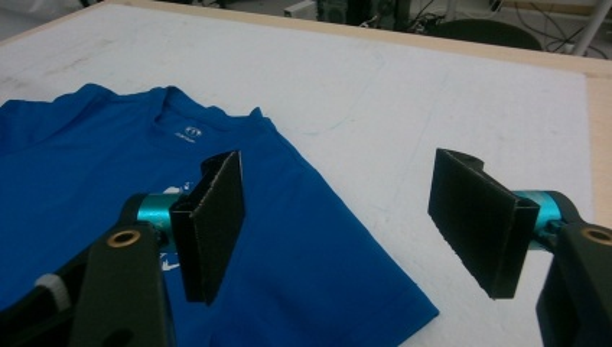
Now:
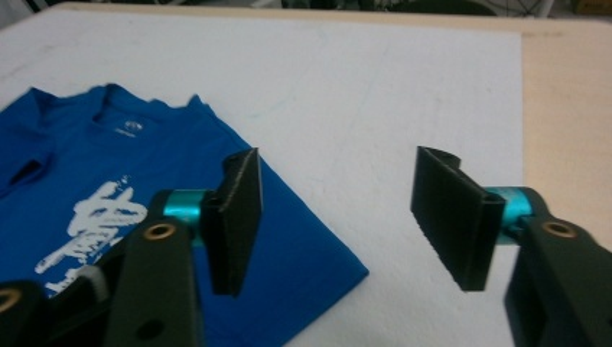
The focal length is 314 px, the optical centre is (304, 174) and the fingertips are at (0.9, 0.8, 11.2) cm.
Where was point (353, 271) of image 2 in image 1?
[422, 310]
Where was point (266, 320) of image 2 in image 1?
out of view
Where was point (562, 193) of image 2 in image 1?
out of view
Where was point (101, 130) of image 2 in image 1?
[162, 133]
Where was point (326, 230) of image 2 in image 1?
[394, 264]
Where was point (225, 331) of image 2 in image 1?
out of view
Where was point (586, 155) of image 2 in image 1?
out of view
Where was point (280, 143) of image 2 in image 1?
[341, 166]
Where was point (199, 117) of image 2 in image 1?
[262, 131]
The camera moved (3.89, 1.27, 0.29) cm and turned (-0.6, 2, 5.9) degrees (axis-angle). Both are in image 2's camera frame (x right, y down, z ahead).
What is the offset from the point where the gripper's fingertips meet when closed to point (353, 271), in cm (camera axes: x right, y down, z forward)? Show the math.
Match in image 1: (422, 310)
Lens distortion: small
Corrected for the turn = (422, 310) rotated by (0.6, -2, -5.9) degrees = (422, 292)
Parallax in x = 422 - 353 = 69 px
Pixels from centre = 422 - 304 = 118 px
Depth = (focal length × move right - pixels from centre × move ahead) / parallax = (314 × 3.89 - 118 × 0.29) / 69 = (1221.46 - 34.22) / 69 = 1187.24 / 69 = 17.2 cm
Right of the camera = (x - centre x) × depth / focal length = (353 - 304) × 17.2 / 314 = 2.7 cm
Down from the camera = (y - centre y) × depth / focal length = (271 - 174) × 17.2 / 314 = 5.3 cm
From the fingertips = (right, down, depth) - fingertips = (2.7, 5.3, 17.2) - (0.9, 0.8, 11.2) = (1.8, 4.5, 6.0) cm
If I closed now, would that point be between the fingertips? no
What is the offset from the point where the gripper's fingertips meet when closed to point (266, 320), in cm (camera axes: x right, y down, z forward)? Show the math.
Match in image 1: out of view, so can't triangulate
Depth by eye ≈ 16.0 cm
Right of the camera = (x - centre x) × depth / focal length = (266 - 304) × 16.0 / 314 = -1.9 cm
Down from the camera = (y - centre y) × depth / focal length = (320 - 174) × 16.0 / 314 = 7.4 cm
From the fingertips = (right, down, depth) - fingertips = (-1.9, 7.4, 16.0) - (0.9, 0.8, 11.2) = (-2.8, 6.6, 4.8) cm
If I closed now, would that point be between the fingertips? no
